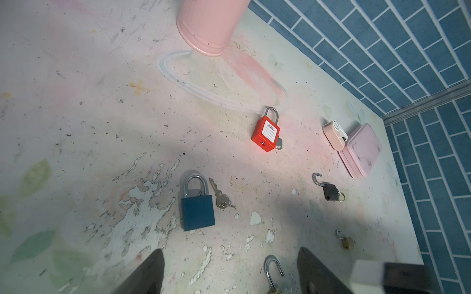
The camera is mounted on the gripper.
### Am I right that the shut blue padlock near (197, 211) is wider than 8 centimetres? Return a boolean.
False

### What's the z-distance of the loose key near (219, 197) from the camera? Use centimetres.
Maybe 23 centimetres.

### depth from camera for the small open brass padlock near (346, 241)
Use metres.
It's 0.32 metres away.

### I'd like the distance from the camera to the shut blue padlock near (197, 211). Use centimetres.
I'd say 19 centimetres.

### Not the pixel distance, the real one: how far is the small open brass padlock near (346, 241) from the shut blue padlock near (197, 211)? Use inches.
roughly 12 inches

